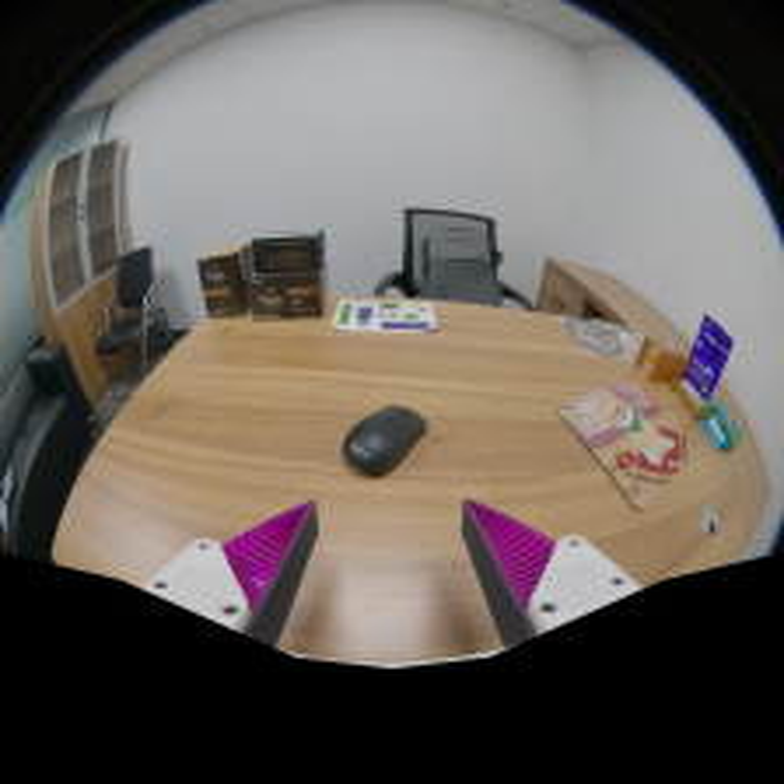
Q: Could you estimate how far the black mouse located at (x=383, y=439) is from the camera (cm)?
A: 31.2 cm
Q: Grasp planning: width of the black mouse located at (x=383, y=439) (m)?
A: 0.056 m
